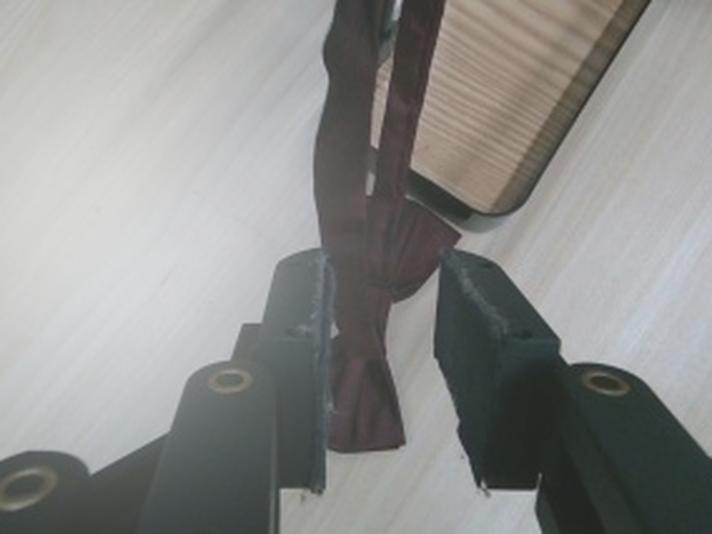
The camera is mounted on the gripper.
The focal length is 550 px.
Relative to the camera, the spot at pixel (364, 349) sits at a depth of 24 cm.
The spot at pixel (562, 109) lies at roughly 28 cm from the camera.
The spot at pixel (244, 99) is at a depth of 29 cm.
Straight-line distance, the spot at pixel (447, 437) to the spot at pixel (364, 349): 6 cm.
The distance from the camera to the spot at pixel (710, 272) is 27 cm.
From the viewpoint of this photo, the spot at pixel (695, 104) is 29 cm away.
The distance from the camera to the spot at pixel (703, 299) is 27 cm.
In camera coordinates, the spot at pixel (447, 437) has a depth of 25 cm.
